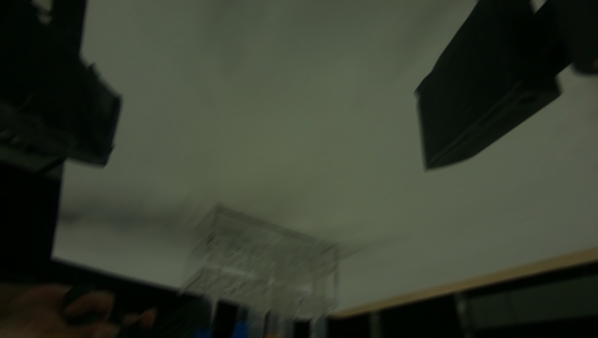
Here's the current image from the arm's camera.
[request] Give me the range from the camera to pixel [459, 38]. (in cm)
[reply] 7.2 centimeters
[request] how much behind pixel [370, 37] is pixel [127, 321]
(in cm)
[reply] 10.9 centimeters
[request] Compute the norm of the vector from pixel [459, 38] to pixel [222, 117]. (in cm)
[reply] 17.6 centimeters
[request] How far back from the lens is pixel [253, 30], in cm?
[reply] 16.7 centimeters
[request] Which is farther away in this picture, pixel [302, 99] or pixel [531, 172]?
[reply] pixel [531, 172]
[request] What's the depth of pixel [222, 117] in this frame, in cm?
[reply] 22.1 centimeters
